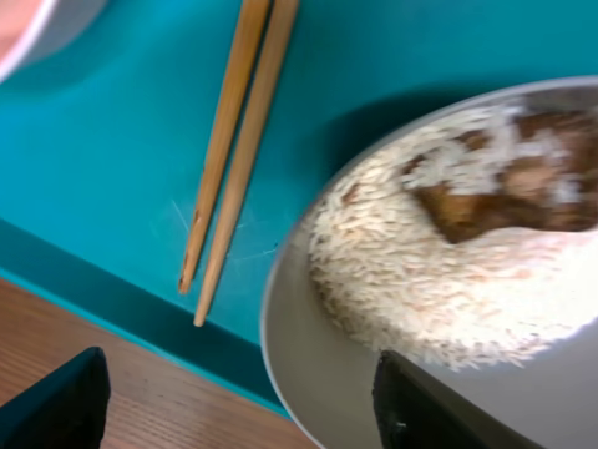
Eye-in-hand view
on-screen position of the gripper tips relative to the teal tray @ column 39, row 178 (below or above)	Below.
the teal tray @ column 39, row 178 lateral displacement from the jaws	Left 7.5 cm.
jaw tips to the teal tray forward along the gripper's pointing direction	7.2 cm.
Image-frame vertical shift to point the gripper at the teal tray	Up.
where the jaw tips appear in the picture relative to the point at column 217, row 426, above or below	Above.
